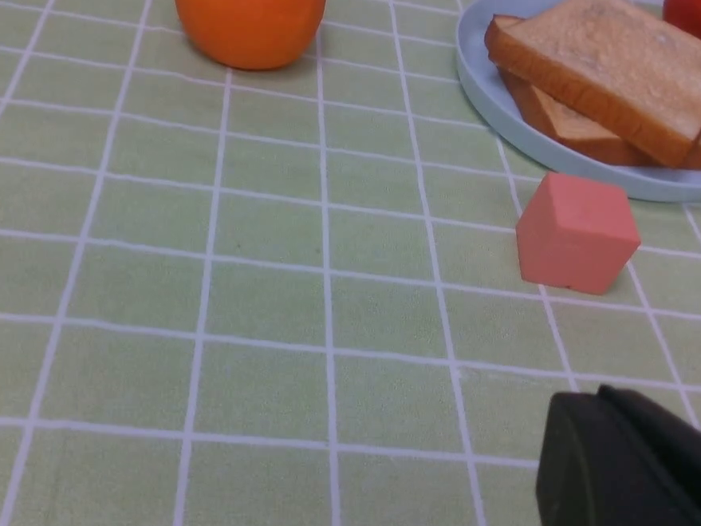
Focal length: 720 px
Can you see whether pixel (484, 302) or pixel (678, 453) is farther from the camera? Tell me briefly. Pixel (484, 302) is farther.
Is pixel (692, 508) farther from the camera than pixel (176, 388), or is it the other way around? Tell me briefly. Pixel (176, 388) is further.
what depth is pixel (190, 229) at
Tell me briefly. The camera is 28.0 centimetres from pixel (190, 229).
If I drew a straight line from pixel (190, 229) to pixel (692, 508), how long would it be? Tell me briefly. That's roughly 22.6 centimetres.
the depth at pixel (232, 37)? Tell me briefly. It's 34.1 centimetres away.
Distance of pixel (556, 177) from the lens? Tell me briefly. Roughly 30.7 centimetres from the viewpoint.
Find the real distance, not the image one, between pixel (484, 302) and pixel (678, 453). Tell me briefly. I get 20.1 centimetres.
